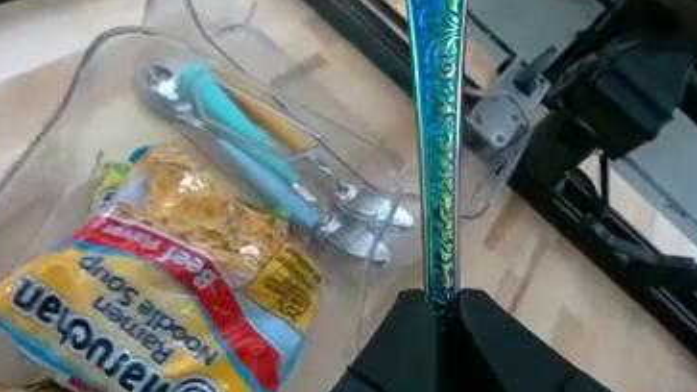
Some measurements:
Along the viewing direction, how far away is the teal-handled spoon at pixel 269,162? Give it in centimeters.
44.1 centimetres

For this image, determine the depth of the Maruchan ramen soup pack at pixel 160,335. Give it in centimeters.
25.9 centimetres

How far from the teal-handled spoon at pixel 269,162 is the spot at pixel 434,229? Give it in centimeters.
35.0 centimetres

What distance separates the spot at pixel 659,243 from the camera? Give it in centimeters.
65.1 centimetres

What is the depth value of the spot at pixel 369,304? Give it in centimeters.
42.2 centimetres

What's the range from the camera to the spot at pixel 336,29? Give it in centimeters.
59.9 centimetres

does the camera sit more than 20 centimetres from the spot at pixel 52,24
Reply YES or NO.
YES

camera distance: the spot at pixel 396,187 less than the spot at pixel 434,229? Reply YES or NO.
NO

